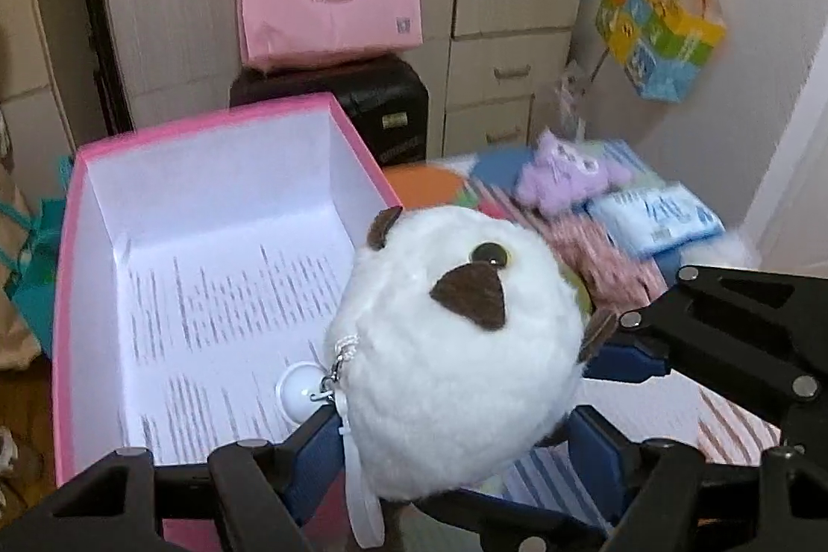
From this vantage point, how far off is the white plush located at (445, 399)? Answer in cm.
12.8cm.
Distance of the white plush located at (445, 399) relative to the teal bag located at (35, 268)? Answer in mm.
1024mm.
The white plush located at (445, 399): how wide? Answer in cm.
6.4cm.
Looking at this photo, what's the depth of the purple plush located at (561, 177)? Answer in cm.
48.7cm.
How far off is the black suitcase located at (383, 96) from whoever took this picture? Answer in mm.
920mm.
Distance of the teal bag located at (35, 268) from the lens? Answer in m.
0.808m.
